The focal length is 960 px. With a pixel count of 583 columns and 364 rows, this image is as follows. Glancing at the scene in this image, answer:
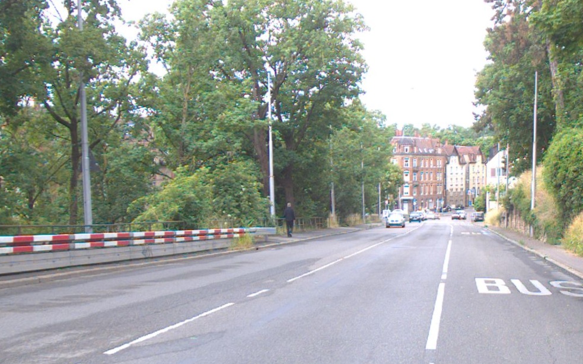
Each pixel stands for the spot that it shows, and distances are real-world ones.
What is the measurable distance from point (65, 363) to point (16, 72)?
20.2m

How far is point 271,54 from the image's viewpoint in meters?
61.4

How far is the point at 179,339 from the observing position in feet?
35.8

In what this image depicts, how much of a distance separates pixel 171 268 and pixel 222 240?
11.9 meters

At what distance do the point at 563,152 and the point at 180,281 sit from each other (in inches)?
968

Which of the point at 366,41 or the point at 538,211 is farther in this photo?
the point at 366,41

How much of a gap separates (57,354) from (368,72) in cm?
5419

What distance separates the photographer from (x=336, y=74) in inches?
2577

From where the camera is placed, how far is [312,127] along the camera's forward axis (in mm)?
64843

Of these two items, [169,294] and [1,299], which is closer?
[1,299]

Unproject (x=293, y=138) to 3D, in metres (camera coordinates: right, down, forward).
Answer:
(0.13, -2.88, 66.45)

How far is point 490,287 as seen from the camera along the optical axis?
1891 cm

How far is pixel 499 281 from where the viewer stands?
20.6m

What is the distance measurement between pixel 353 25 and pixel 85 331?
5444cm

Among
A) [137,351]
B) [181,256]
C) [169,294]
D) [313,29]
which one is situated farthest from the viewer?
[313,29]

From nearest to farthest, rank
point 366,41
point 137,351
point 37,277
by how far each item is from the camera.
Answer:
point 137,351 < point 37,277 < point 366,41

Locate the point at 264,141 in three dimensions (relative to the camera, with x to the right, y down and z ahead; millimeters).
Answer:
(-1658, -2338, 59141)

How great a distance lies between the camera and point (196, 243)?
32.2 meters

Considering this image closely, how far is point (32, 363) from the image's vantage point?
361 inches

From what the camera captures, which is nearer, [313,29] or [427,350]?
[427,350]

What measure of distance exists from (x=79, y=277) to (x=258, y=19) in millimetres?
37808

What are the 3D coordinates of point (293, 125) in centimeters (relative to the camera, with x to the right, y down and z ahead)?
(14, -361, 6469)

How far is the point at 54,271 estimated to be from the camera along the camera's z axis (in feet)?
68.2
